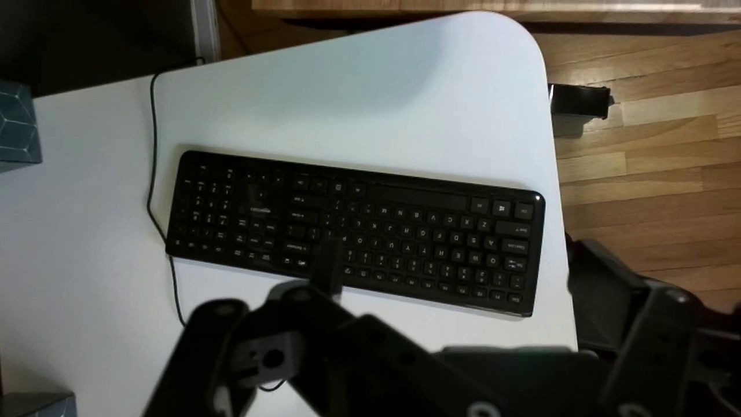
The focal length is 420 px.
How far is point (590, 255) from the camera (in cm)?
14.5
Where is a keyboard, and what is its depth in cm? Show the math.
Location: (441, 238)
Opposite edges: (173, 201), (539, 255)
Size in pixels = √((539 − 173)² + (255 − 201)²) = 370 px
True size ≈ 45.0 cm
Distance from the camera = focal length × true size / size in pixels = 420 × 45.0 / 370 = 51.1 cm
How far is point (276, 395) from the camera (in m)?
0.544
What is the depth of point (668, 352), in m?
0.086
